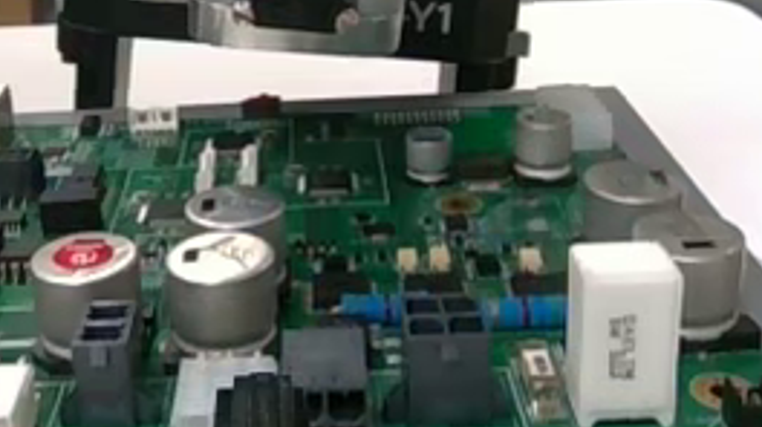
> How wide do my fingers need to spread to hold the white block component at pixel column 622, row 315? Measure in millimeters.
15 mm.
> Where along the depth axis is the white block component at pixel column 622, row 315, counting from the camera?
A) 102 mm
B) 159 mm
B) 159 mm
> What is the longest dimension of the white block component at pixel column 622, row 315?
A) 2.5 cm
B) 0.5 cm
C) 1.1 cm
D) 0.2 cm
A) 2.5 cm
